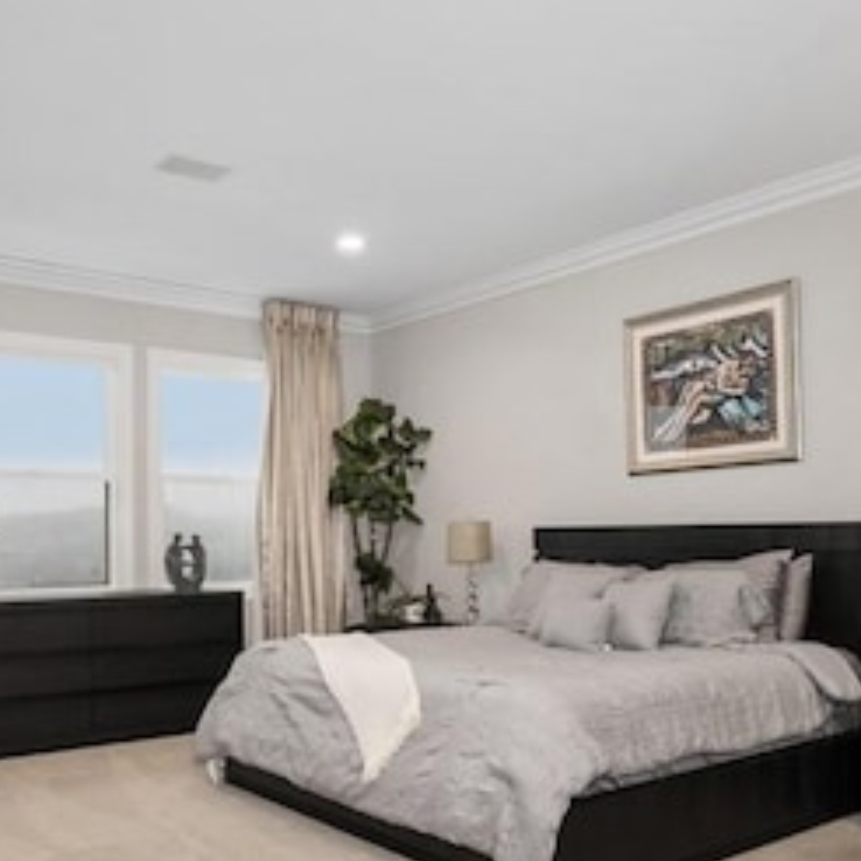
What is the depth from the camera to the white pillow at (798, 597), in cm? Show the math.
Edge pixels: (801, 553), (790, 641)
Real size parallel to the image plane ≈ 36.3 cm
Size in pixels = √((801 − 790)² + (641 − 553)²) = 89 px
Focal length ≈ 1020 px
Distance from the camera = focal length × real size / size in pixels = 1020 × 36.3 / 89 = 416.0 cm
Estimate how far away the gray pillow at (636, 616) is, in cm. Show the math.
Edge pixels: (640, 572), (640, 650)
Real size parallel to the image plane ≈ 32.0 cm
Size in pixels = 650 − 572 = 78 px
Distance from the camera = focal length × real size / size in pixels = 1020 × 32.0 / 78 = 418.5 cm
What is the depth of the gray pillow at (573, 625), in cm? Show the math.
Edge pixels: (534, 622), (611, 622)
Real size parallel to the image plane ≈ 32.5 cm
Size in pixels = 611 − 534 = 77 px
Distance from the camera = focal length × real size / size in pixels = 1020 × 32.5 / 77 = 430.5 cm
